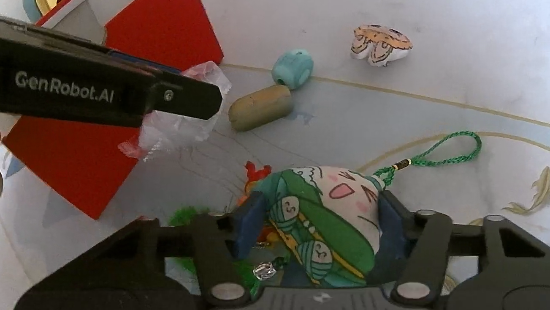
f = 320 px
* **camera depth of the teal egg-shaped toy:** 25.4cm
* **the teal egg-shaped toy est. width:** 3.0cm
